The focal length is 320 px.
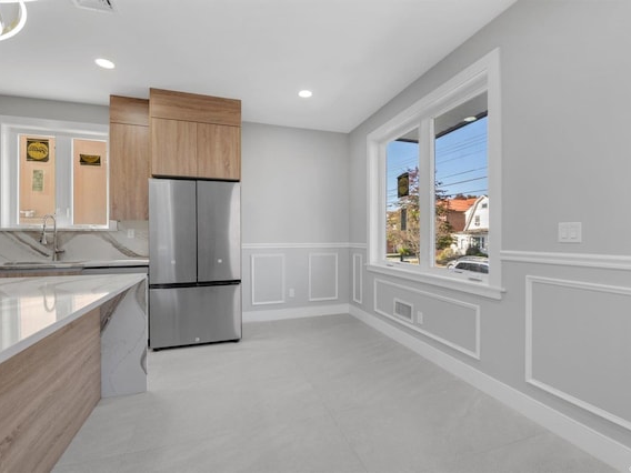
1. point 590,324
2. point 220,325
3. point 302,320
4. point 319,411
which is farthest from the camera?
point 302,320

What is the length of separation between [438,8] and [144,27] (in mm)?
2063

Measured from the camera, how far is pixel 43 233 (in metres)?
3.38

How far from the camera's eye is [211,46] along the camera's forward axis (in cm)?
251

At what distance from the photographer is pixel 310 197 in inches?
174

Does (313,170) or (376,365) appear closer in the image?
(376,365)

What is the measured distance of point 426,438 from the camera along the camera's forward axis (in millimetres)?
1763

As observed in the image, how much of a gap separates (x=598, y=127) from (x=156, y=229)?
11.2ft

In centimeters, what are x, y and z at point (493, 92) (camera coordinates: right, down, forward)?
(122, -99, 217)

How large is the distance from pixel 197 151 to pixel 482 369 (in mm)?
3250

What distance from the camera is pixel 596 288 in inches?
64.1

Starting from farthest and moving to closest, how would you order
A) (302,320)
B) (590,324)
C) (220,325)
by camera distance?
1. (302,320)
2. (220,325)
3. (590,324)

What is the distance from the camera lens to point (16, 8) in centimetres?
151

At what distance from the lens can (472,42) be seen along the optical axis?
236 centimetres

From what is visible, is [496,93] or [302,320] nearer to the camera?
[496,93]

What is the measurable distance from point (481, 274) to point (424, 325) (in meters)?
0.75

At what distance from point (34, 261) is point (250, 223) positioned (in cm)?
237

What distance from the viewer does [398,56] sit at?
262 cm

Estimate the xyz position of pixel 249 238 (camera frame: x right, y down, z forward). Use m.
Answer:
(-0.87, 0.02, 4.14)

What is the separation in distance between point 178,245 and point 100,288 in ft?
5.33

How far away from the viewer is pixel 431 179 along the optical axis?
2.95 meters

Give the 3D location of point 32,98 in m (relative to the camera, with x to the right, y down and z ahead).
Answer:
(-3.13, -1.53, 3.46)

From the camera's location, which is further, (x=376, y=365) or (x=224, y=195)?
(x=224, y=195)
